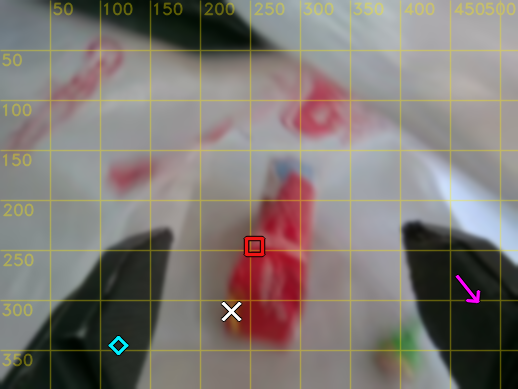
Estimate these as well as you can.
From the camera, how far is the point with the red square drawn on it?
Around 187 mm
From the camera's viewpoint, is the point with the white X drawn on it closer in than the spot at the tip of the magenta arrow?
No
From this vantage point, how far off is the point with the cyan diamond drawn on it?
Around 67 mm
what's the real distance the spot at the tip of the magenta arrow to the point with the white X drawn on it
Around 130 mm
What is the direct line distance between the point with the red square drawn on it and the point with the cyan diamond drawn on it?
Around 123 mm
